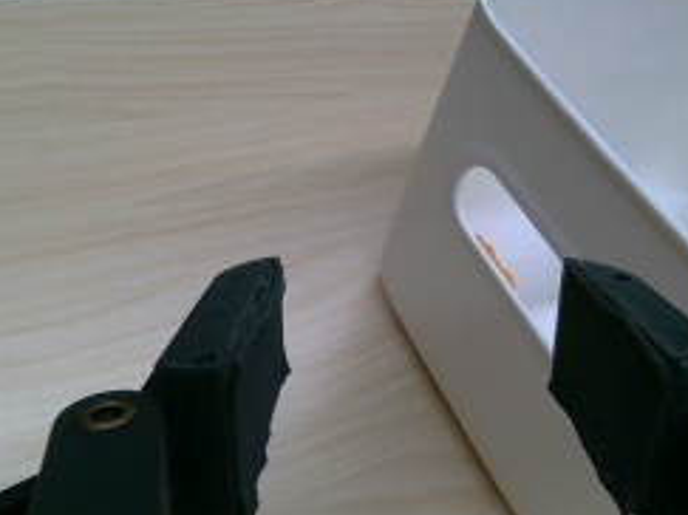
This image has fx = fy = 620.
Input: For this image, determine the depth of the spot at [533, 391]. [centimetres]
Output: 19.9 centimetres
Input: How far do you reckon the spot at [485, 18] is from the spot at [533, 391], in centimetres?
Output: 11.8 centimetres
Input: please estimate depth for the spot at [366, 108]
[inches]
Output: 15.1 inches
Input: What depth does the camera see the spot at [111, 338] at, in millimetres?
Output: 253 millimetres
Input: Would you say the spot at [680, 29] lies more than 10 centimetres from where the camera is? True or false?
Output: true
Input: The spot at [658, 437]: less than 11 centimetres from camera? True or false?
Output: true
